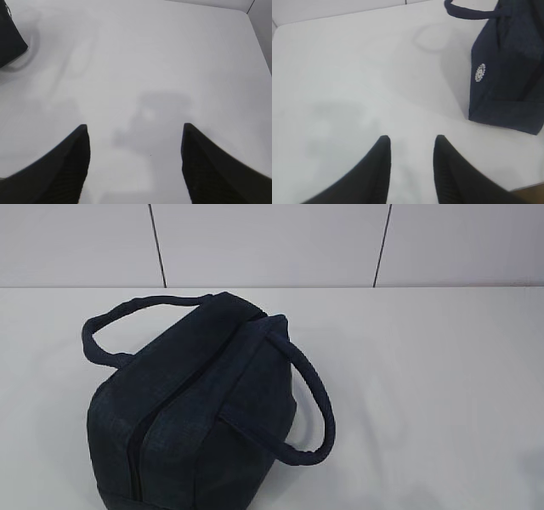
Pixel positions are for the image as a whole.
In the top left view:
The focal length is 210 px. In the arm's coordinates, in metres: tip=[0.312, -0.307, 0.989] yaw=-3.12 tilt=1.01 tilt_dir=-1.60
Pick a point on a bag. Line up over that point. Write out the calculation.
Bag: pixel (9, 38)
Where the gripper would land: (122, 196)
Error right in the image ≈ -0.230 m
Error up in the image ≈ 0.284 m
Image right, in the arm's axes = (cos(yaw), sin(yaw)) = (cos(-3.12), sin(-3.12)) = (-1.000, -0.022)
Image up, in the arm's axes = (-sin(yaw), cos(yaw)) = (0.022, -1.000)
Move = error right · image right + error up · image up = -0.230 · (-1.000, -0.022) + 0.284 · (0.022, -1.000) = (0.236, -0.279) m
New position = tip + move = (0.312, -0.307) + (0.236, -0.279) = (0.548, -0.586) m
Distance to move = √(0.236² + (-0.279)²) = 0.365 m
Lined up before moving (within 0.02 m)? 0.365 ≥ 0.02, so no
